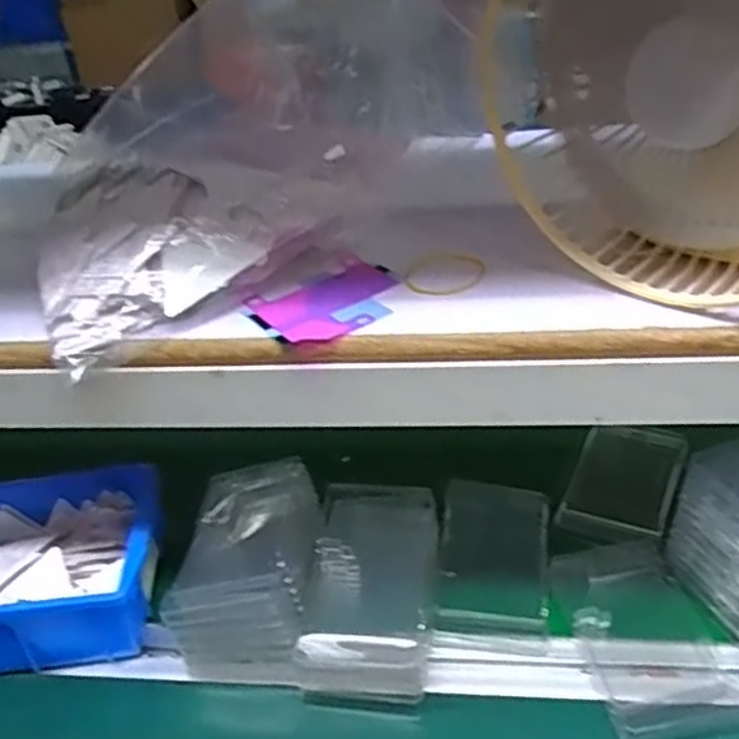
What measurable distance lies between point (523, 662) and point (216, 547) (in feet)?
0.679

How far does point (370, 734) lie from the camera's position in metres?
0.452

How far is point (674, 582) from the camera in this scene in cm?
49.7

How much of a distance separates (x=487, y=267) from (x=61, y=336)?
22.5 centimetres

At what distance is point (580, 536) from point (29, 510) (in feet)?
1.343

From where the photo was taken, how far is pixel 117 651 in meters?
0.494

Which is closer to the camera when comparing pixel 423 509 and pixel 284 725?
pixel 284 725

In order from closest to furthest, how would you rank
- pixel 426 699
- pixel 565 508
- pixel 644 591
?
pixel 426 699 → pixel 644 591 → pixel 565 508

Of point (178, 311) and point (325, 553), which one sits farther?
point (325, 553)

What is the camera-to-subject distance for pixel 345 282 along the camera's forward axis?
1.385ft

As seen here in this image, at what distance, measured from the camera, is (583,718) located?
0.437 metres

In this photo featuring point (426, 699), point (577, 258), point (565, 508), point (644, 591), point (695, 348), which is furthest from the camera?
point (565, 508)

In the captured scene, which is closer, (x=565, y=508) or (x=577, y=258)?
(x=577, y=258)

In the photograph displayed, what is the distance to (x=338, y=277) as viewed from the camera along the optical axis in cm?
42.7

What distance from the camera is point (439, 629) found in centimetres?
48.4

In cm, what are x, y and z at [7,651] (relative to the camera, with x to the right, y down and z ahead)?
(-22.5, 17.5, 47.6)

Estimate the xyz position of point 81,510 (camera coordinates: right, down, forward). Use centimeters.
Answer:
(-20.6, 10.1, 54.8)

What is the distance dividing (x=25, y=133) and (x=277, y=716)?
180.9 cm

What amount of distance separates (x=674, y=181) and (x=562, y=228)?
0.192ft

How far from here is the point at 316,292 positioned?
0.417 meters

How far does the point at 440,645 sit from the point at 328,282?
0.775ft

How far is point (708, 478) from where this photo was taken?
477 mm

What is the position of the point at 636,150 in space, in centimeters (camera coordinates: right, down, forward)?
(13.6, -11.2, 39.1)
